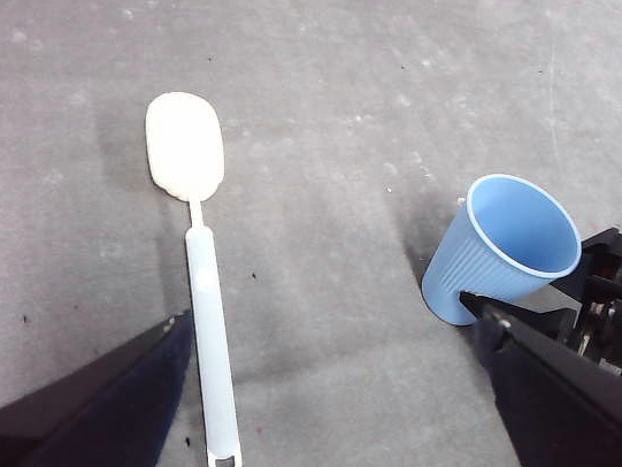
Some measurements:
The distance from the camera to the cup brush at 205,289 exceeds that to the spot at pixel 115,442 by 254 millimeters.
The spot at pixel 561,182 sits 567 millimeters from the camera.
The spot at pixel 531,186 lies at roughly 367 millimeters from the camera.
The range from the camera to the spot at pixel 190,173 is 378 millimeters.
